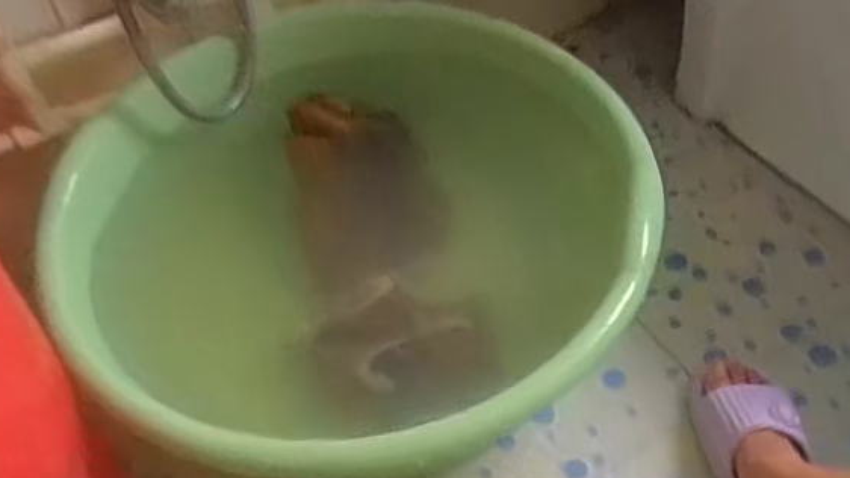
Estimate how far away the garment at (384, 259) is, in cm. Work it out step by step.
Edge pixels: (313, 94), (424, 421)
True size ≈ 35.6 cm
Size in the image = sqrt((424 - 313)^2 + (421 - 94)^2) = 345 px
Focal length ≈ 870 px
Depth = focal length * true size / size in the image = 870 * 35.6 / 345 = 89.8 cm
